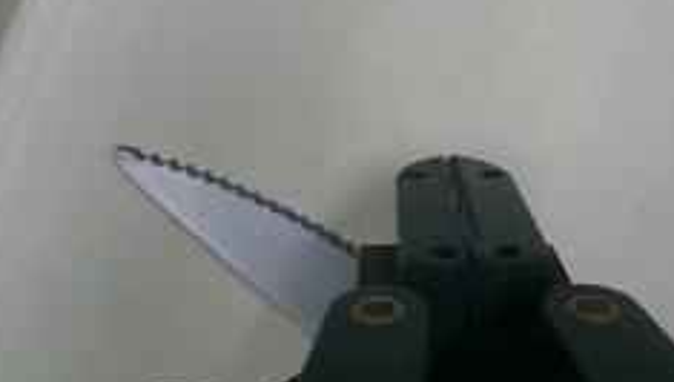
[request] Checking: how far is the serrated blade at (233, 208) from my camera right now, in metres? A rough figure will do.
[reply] 0.11 metres
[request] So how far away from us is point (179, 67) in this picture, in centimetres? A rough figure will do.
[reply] 11 centimetres
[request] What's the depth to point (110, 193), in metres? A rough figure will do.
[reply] 0.11 metres
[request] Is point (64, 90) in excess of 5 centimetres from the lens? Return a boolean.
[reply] true
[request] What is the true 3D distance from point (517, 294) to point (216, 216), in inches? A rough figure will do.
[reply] 2 inches
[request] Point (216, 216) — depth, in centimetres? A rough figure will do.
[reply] 11 centimetres
